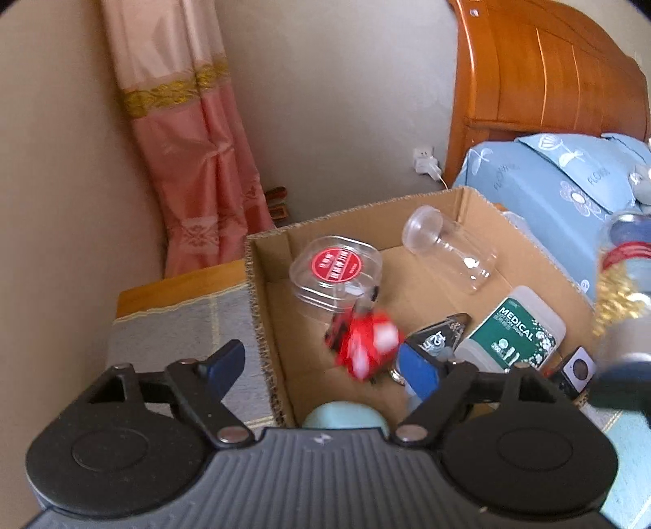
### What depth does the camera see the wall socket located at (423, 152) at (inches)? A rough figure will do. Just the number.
40

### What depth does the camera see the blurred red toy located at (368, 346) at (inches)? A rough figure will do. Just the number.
8

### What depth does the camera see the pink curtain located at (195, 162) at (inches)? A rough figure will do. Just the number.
22

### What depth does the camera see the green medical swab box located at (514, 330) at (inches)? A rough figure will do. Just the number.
7

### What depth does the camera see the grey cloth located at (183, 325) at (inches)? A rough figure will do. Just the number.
11

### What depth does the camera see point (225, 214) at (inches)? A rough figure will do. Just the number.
25

